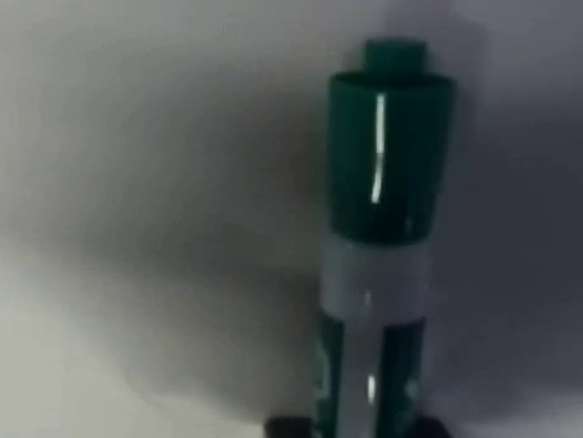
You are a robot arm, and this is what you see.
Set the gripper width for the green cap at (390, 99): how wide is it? About 17 mm
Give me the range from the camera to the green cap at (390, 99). About 132 mm
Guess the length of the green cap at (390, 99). About 30 mm
